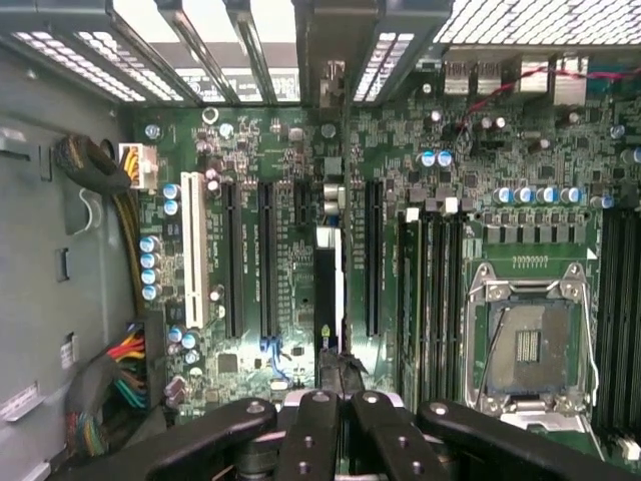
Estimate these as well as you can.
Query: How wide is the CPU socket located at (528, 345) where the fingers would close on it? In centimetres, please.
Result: To grasp the CPU socket located at (528, 345), the gripper must open about 7.7 centimetres.
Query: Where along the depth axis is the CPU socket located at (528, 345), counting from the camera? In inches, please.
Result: Seen from the camera, the CPU socket located at (528, 345) lies at a depth of 9.4 inches.
